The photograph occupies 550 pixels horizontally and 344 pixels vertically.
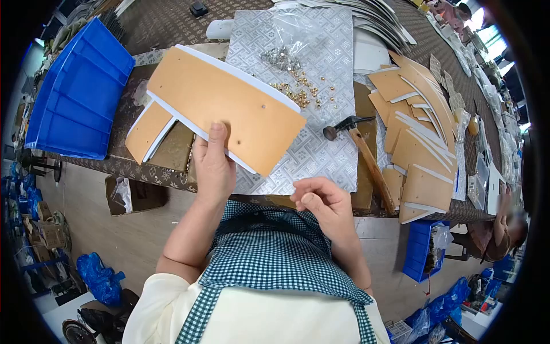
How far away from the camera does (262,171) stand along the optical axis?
0.241 metres

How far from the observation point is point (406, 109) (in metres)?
0.346

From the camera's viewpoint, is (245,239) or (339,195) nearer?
(339,195)

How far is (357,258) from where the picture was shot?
0.267 meters

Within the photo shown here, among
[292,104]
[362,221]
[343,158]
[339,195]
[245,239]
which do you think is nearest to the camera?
[292,104]

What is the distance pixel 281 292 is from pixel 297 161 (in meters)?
0.244

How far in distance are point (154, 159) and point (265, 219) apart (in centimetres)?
33.9

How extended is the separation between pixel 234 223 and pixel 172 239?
8.34 inches

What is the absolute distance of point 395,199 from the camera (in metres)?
0.360

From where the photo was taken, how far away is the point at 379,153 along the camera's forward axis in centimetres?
36.8

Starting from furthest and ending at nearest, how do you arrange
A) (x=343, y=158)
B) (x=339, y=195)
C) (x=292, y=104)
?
(x=343, y=158) → (x=339, y=195) → (x=292, y=104)

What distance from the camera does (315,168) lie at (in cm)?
34.8

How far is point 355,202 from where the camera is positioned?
34.8 centimetres

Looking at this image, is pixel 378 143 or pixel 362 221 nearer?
pixel 378 143

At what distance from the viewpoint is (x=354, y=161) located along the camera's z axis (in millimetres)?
350

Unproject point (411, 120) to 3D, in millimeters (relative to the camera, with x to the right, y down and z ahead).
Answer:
(386, -140, 342)

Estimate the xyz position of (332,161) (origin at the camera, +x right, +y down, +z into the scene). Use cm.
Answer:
(13.4, -2.1, 34.9)

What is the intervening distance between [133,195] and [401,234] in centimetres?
198.9

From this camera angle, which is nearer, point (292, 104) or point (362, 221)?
point (292, 104)

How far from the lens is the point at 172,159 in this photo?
13.80 inches

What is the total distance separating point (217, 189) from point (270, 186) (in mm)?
129

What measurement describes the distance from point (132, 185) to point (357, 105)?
1.212m

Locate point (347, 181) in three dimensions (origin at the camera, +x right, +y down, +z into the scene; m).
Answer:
(0.169, 0.020, 0.346)
